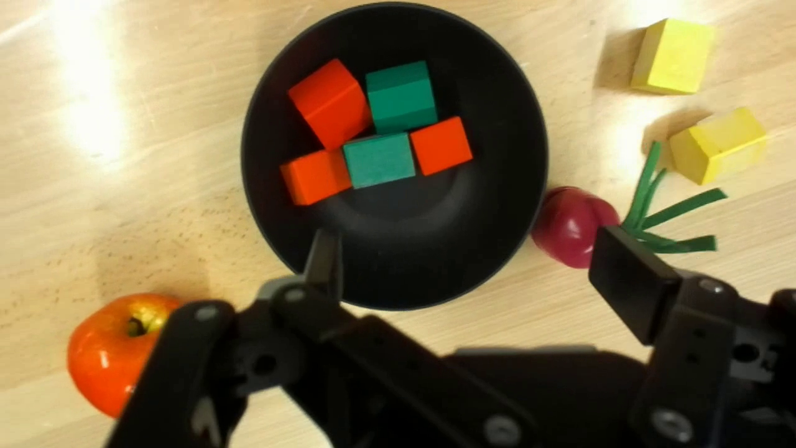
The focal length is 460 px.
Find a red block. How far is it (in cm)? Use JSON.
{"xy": [327, 95], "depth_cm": 25.8}
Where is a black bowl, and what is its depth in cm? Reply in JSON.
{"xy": [432, 229], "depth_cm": 32.7}
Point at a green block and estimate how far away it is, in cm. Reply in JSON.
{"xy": [380, 160], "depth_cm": 27.4}
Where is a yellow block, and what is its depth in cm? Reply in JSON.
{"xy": [678, 41], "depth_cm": 27.9}
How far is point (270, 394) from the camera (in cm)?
36.1
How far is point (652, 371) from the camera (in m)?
0.078
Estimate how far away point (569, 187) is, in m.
0.324
